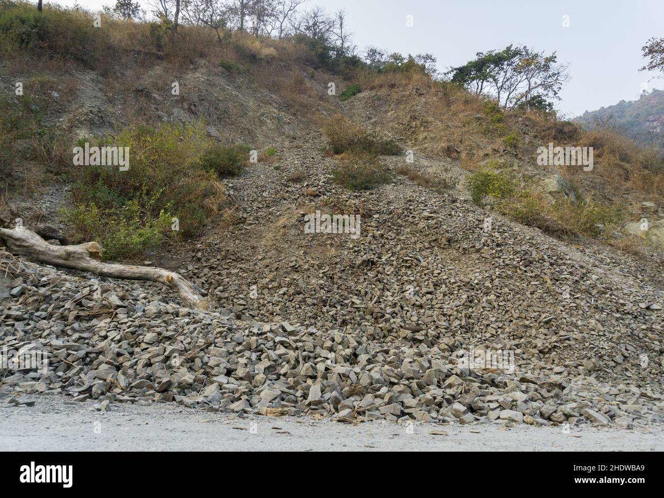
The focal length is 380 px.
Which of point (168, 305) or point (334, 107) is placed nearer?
point (168, 305)

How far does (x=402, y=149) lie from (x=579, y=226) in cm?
571

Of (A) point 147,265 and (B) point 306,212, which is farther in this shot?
(B) point 306,212

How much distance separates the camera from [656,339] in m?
5.54

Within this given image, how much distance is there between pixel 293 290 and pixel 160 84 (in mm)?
10772

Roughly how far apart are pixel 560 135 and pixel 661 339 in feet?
36.5

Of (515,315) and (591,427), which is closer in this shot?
(591,427)

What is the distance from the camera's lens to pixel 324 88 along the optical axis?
19313 millimetres

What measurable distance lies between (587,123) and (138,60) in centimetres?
1744

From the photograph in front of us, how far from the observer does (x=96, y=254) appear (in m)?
5.48

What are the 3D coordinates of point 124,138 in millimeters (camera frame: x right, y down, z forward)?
(-4133, -2201, 7616)

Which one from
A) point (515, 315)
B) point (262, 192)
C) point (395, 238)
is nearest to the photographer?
point (515, 315)

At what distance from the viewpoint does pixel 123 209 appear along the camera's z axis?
6686 mm

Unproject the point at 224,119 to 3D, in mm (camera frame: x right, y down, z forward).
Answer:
(-3707, -4472, 13229)

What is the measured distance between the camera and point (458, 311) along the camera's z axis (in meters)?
5.70

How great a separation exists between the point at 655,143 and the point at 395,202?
13.4 m

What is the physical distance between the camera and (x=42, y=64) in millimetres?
10920

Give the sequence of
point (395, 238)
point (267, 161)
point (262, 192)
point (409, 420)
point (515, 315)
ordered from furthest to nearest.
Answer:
point (267, 161) → point (262, 192) → point (395, 238) → point (515, 315) → point (409, 420)

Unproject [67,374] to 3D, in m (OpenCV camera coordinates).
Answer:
(-2.20, 1.05, 3.19)

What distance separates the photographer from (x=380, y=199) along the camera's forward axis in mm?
8390

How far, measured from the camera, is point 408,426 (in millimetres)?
2986

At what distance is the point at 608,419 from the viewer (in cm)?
352

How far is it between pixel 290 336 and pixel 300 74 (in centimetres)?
1740
